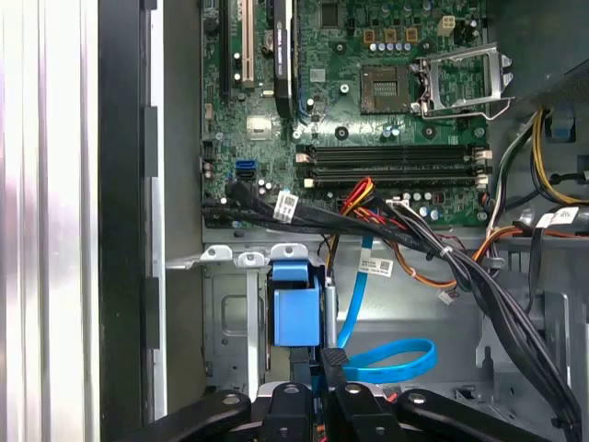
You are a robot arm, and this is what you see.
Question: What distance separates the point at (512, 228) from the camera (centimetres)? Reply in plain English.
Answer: I'd say 28.1 centimetres.

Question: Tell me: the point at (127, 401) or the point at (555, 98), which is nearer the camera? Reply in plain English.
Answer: I'd say the point at (127, 401).

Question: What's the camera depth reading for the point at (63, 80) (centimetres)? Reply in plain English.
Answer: Close to 33.7 centimetres.

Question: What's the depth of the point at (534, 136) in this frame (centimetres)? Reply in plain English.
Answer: Roughly 29.1 centimetres.

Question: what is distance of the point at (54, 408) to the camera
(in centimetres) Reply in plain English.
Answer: Maybe 33.2 centimetres.

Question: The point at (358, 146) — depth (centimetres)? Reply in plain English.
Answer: That's 30.7 centimetres.

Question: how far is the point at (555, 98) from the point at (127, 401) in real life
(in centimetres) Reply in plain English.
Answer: Close to 33.8 centimetres.

